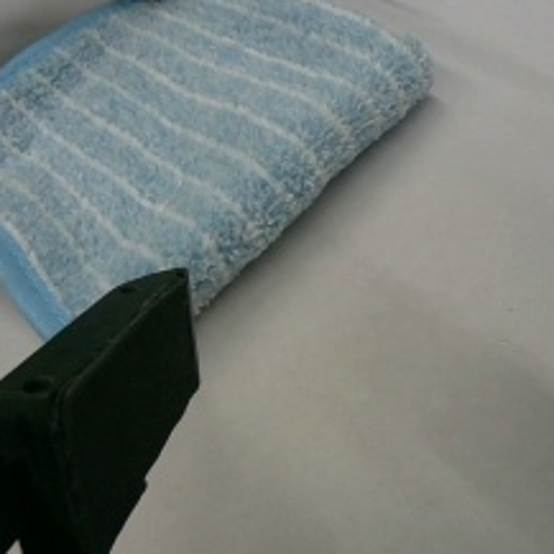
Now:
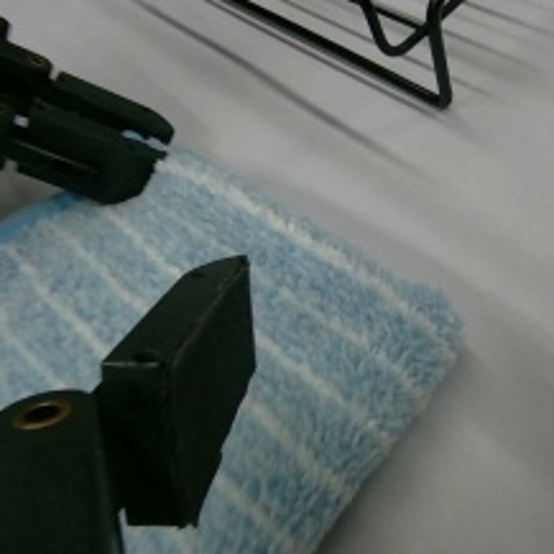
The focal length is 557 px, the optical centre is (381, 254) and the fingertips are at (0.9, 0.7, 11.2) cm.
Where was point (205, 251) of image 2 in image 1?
[248, 21]
